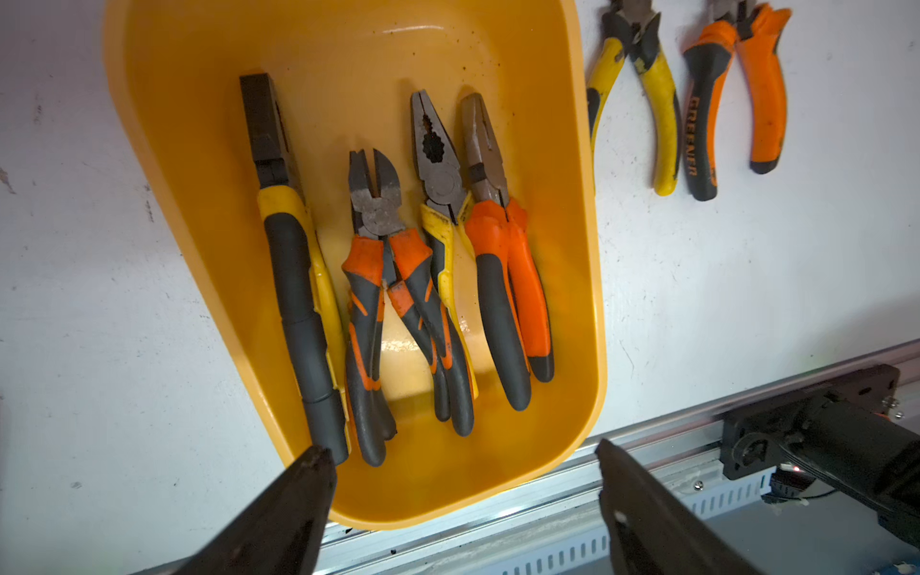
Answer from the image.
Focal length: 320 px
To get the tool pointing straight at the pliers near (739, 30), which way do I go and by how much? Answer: Right: 16.5 cm / up: 12.7 cm.
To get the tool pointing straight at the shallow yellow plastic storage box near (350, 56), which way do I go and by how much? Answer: Left: 5.6 cm / up: 11.0 cm.
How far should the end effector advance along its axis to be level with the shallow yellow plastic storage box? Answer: 13.1 cm.
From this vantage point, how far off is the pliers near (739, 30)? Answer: 19.0 cm.
